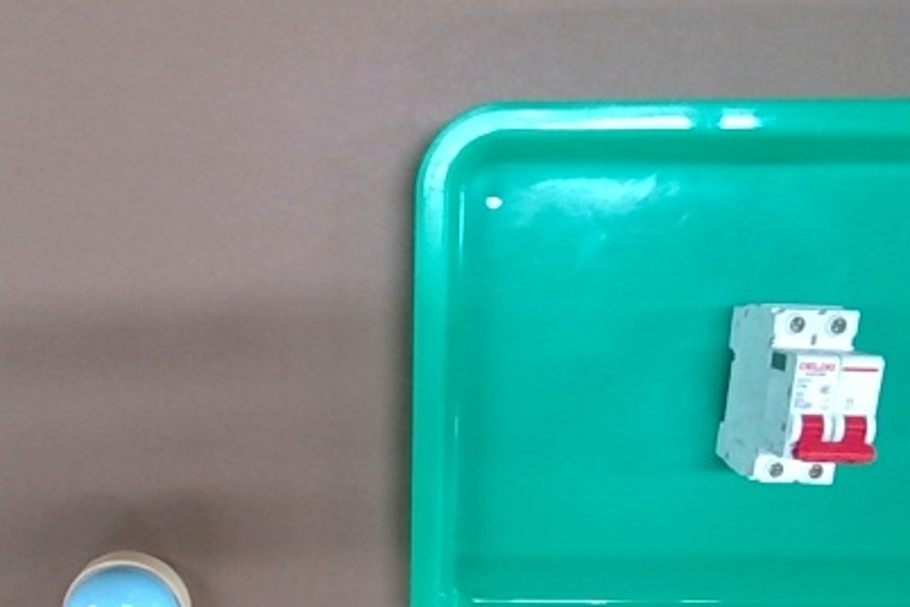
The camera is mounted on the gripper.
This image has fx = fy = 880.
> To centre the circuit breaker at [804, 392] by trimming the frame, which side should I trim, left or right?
left
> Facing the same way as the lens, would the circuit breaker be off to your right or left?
right
